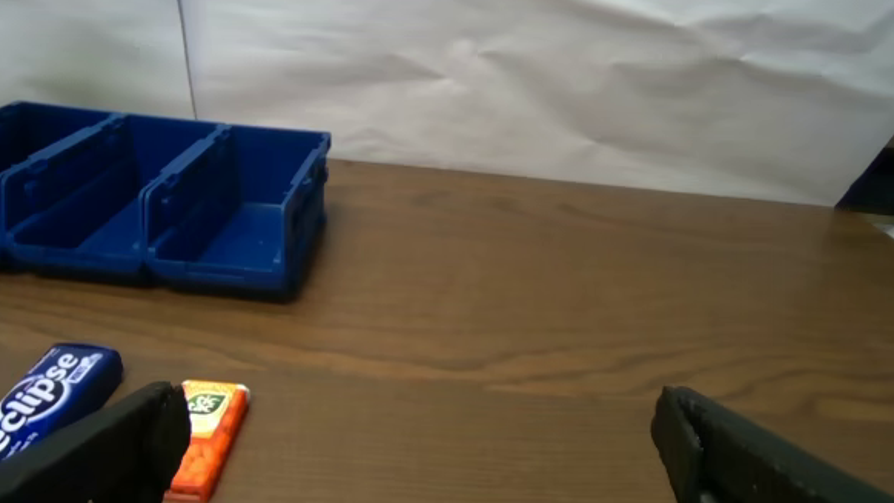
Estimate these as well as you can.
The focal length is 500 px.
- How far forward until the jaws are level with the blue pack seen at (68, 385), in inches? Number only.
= 4.6
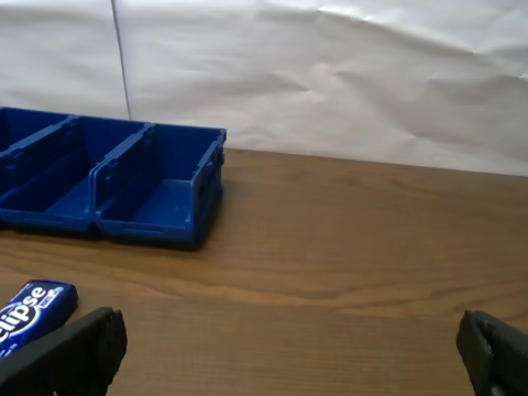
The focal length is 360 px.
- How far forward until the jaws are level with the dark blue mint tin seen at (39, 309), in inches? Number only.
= 4.6
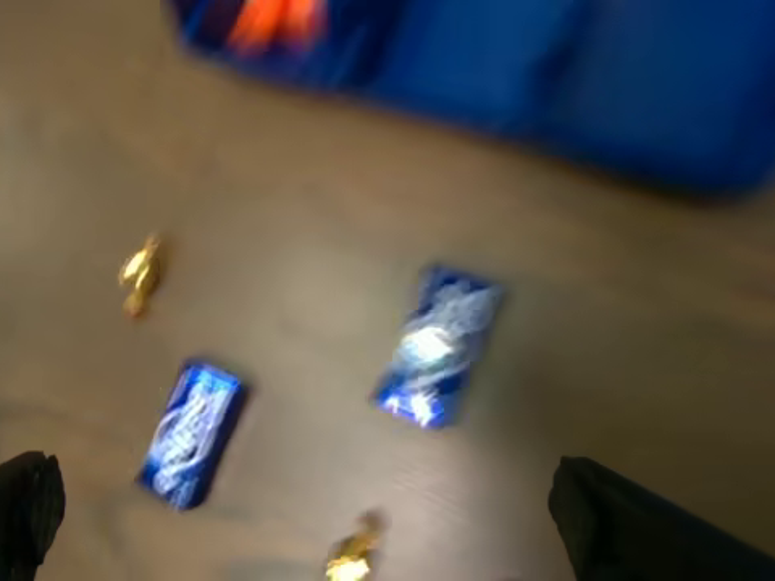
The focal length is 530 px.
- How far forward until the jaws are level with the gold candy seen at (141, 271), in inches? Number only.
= 9.0
